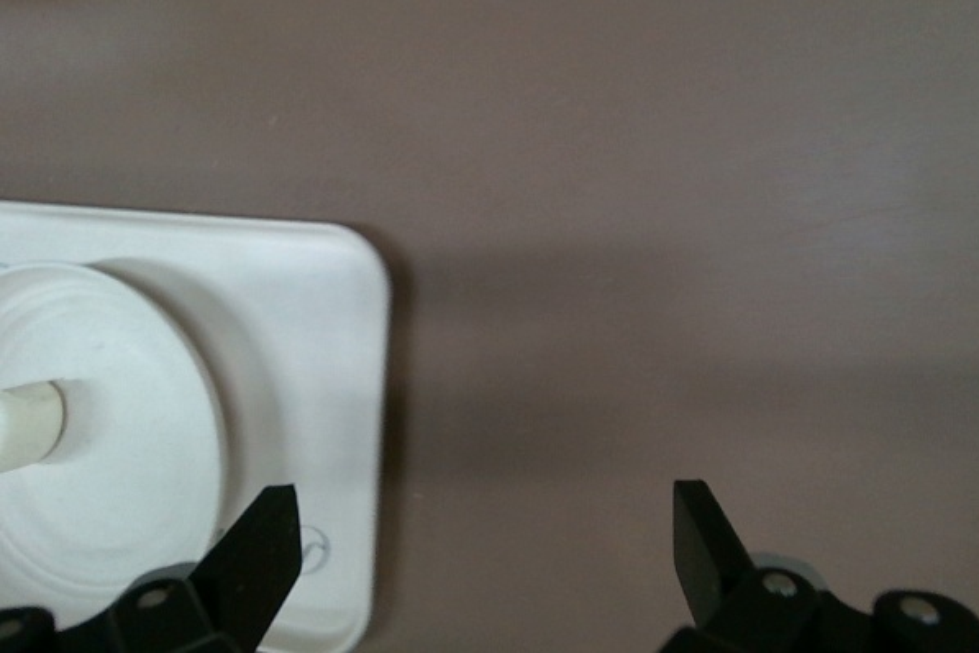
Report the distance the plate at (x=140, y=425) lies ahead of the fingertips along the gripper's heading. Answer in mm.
About 175 millimeters

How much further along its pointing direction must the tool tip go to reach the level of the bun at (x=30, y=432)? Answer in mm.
About 178 millimeters

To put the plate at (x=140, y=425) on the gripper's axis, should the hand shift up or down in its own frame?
Down

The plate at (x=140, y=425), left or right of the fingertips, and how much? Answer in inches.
7.8 inches left

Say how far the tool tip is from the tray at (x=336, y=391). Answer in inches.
About 7.0 inches

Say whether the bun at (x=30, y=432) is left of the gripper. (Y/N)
Y

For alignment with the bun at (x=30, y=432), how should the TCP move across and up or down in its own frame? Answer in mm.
261 millimeters left; 54 millimeters down

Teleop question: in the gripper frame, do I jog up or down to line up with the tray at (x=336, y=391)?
Down

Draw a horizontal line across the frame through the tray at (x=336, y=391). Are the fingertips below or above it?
Below

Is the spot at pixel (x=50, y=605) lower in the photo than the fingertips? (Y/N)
Y

